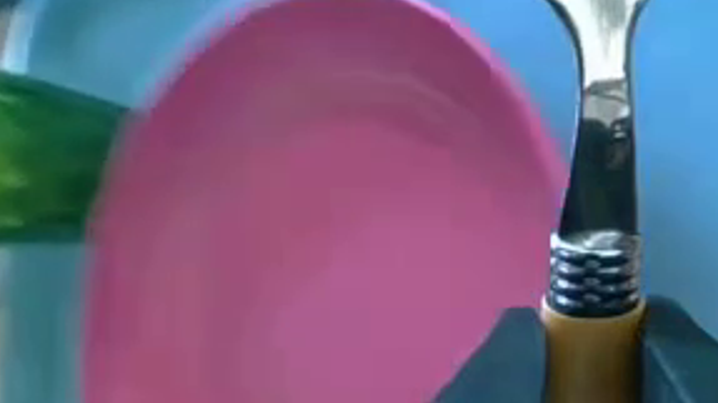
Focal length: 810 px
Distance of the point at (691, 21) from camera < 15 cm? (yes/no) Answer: No
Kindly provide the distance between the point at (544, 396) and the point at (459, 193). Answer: Roughly 193 mm
